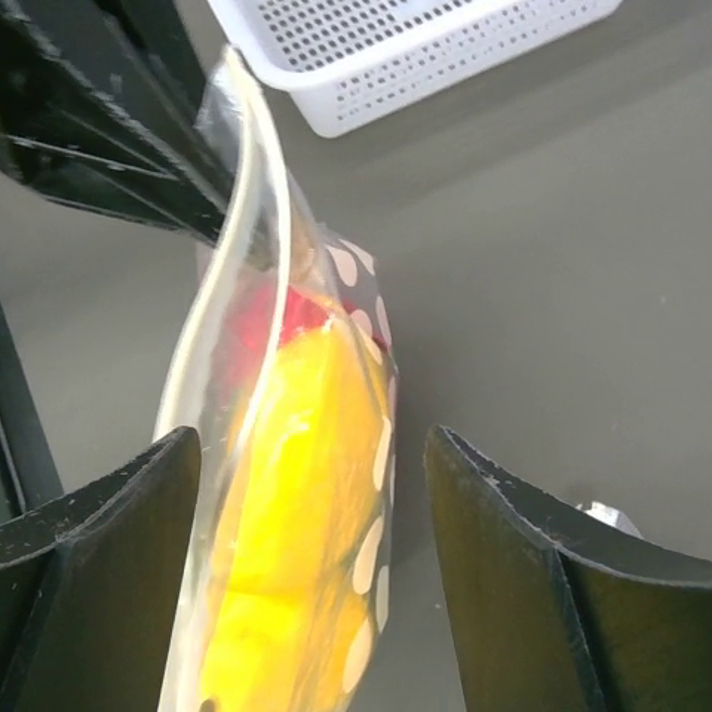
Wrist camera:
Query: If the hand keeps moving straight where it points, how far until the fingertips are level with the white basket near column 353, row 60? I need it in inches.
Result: 12.1 inches or so.
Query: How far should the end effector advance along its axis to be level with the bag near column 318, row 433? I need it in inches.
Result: Around 1.2 inches to go.
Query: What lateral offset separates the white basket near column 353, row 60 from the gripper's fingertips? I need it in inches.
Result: I'd say 0.9 inches right.
